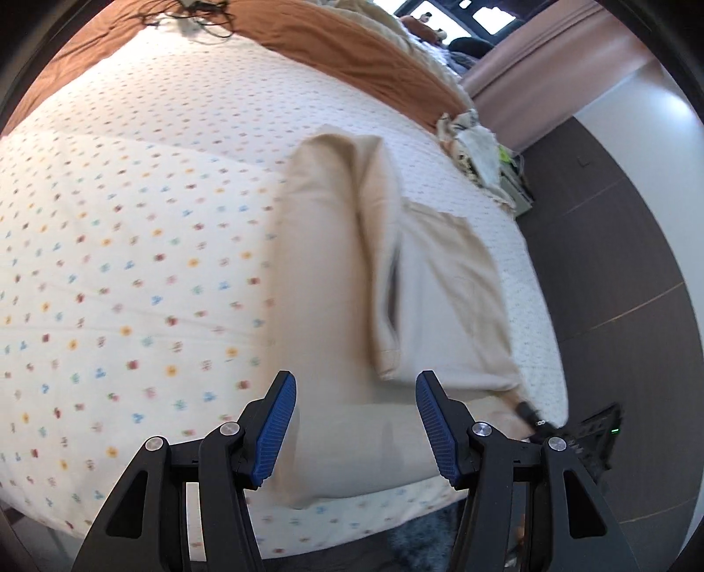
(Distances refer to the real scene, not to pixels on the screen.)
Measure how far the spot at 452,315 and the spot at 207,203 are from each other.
28.8 cm
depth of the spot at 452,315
29.9 cm
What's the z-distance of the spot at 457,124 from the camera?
72.9 cm
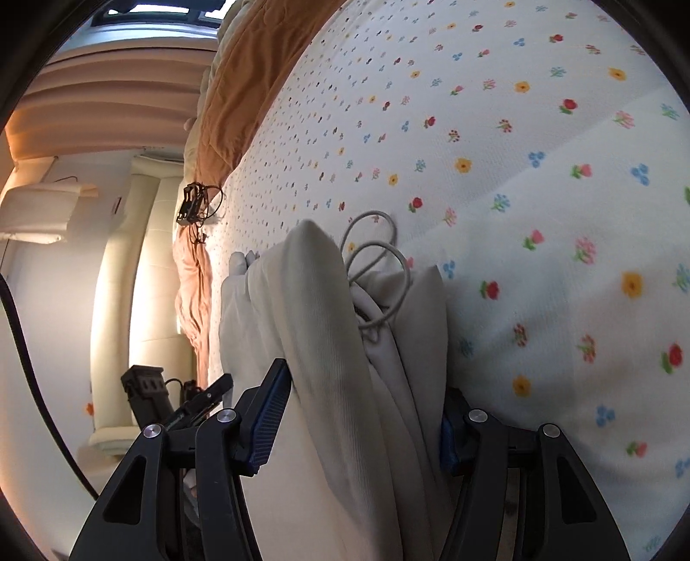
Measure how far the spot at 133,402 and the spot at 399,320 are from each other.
34.8 cm
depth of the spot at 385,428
8.3 cm
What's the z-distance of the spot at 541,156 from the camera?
6.5 cm
